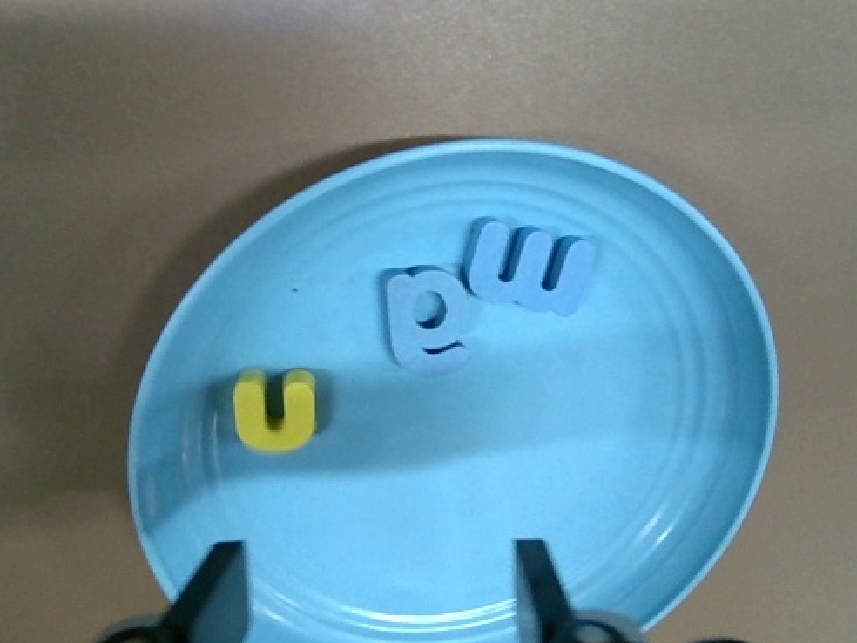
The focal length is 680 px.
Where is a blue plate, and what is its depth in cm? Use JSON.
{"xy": [605, 431], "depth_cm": 22.8}
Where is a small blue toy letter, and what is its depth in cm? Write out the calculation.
Position in the image: (427, 347)
Endpoints: (425, 269), (434, 373)
Size in the image = √((434 - 425)² + (373 - 269)²) = 104 px
Actual size ≈ 3.2 cm
Depth = focal length · actual size / size in the image = 680 · 3.2 / 104 = 20.9 cm
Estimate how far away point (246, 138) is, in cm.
18.0
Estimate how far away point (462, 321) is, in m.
0.199
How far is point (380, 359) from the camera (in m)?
0.205
